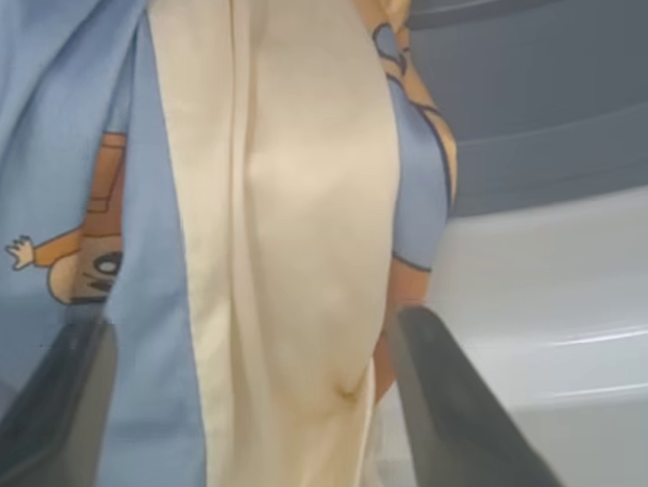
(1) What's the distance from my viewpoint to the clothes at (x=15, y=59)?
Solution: about 13.0 cm
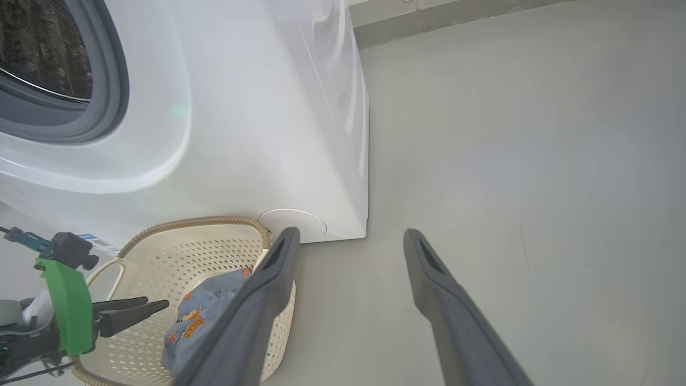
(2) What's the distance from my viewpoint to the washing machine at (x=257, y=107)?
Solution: about 23.9 cm
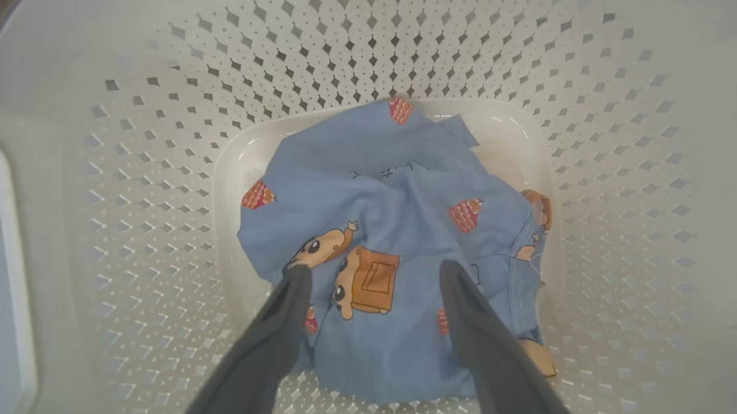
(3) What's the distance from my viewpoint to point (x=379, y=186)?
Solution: about 19.0 cm
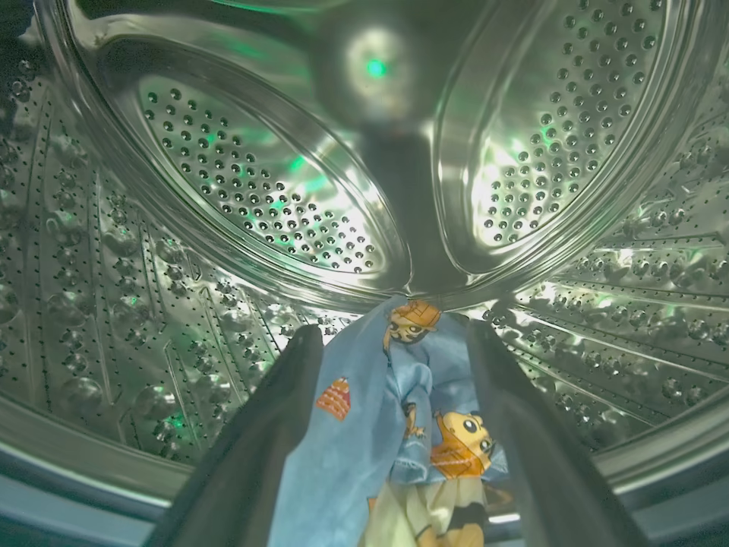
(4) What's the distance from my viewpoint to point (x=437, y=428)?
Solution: about 19.8 cm
